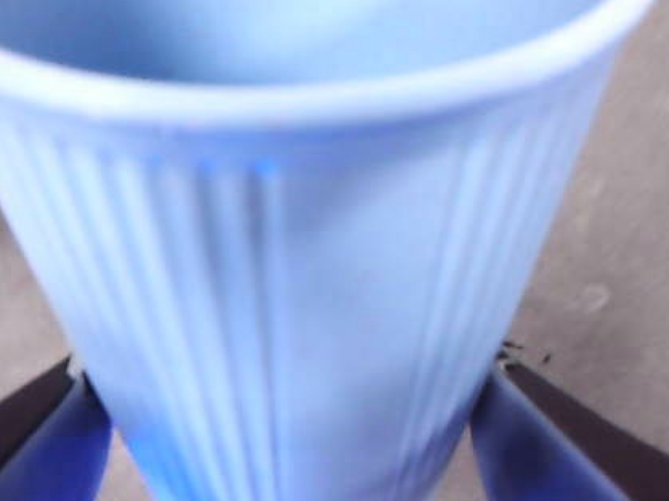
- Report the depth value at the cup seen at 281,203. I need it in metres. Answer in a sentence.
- Along the camera's viewing axis, the cup seen at 281,203 is 0.059 m out.
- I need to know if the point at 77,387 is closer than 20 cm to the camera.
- yes
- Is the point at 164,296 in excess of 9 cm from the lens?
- no
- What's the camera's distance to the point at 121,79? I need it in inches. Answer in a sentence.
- The depth of the point at 121,79 is 4.4 in.
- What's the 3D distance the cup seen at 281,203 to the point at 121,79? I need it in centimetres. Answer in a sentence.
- The cup seen at 281,203 and the point at 121,79 sit about 6.5 cm from each other.
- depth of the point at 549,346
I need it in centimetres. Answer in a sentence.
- The range from the camera to the point at 549,346 is 35.7 cm.
